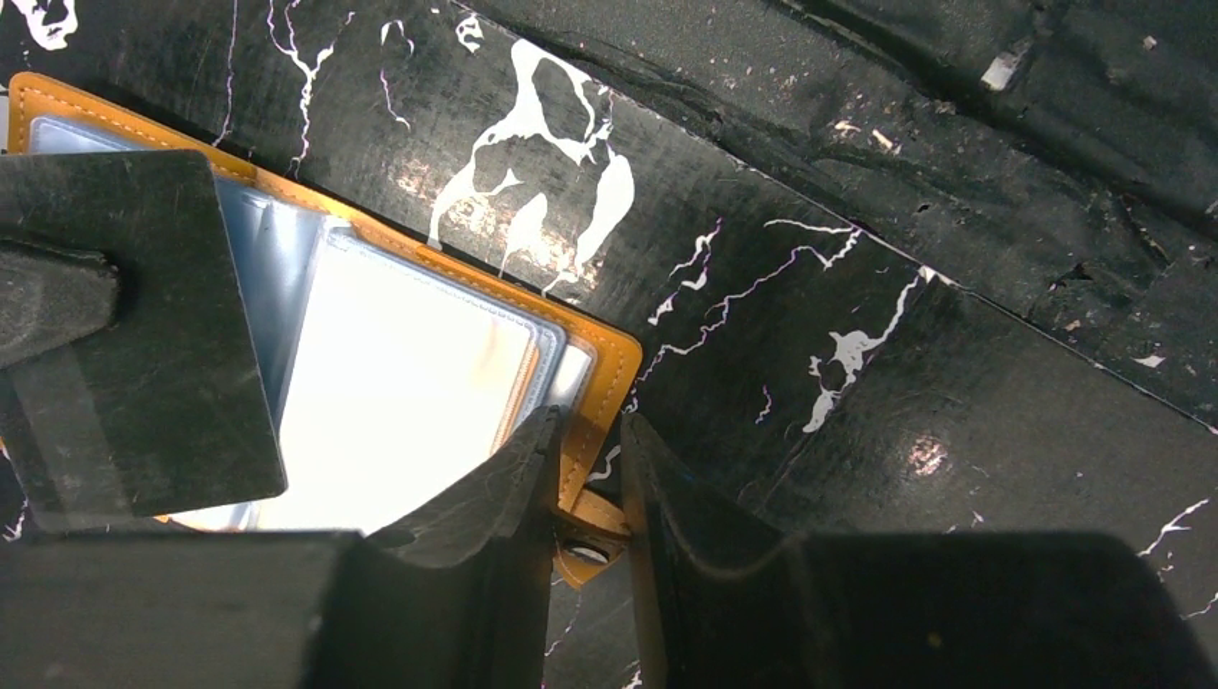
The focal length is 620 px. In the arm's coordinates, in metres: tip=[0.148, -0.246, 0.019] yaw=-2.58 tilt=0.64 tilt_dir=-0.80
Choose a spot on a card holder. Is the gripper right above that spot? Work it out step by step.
Card holder: at (39, 96)
Going straight down, the gripper lands at: (587, 424)
Offset right in the picture: about -0.134 m
Offset up in the picture: about 0.077 m
Picture right, in the arm's axes = (cos(yaw), sin(yaw)) = (cos(-2.58), sin(-2.58)) = (-0.846, -0.533)
Picture up, in the arm's axes = (-sin(yaw), cos(yaw)) = (0.533, -0.846)
Move = offset right * picture right + offset up * picture up = -0.134 * (-0.846, -0.533) + 0.077 * (0.533, -0.846) = (0.154, 0.006) m
New position = tip + move = (0.148, -0.246) + (0.154, 0.006) = (0.302, -0.240) m
Length of the move = sqrt(0.154^2 + 0.006^2) = 0.154 m
Lined up (within 0.02 m)? 0.154 >= 0.02, so no
